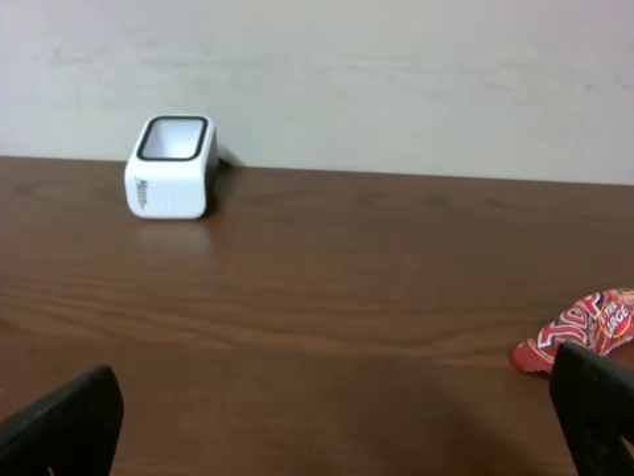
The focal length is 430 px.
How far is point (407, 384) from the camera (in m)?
0.299
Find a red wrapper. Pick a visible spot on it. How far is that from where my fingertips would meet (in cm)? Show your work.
Where the fingertips would meet: at (321, 393), depth ≈ 9.5 cm
Red wrapper: at (609, 316), depth ≈ 32.3 cm
Forward = object depth − fingertip depth = 32.3 − 9.5 = 22.8 cm
Right of the fingertips ≈ 21.9 cm
Down from the fingertips ≈ 2.6 cm
Total distance = √(forward² + right² + down²) = √(22.8² + 21.9² + 2.6²) = 31.7 cm
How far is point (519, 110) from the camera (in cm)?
55.4
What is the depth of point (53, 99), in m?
0.601
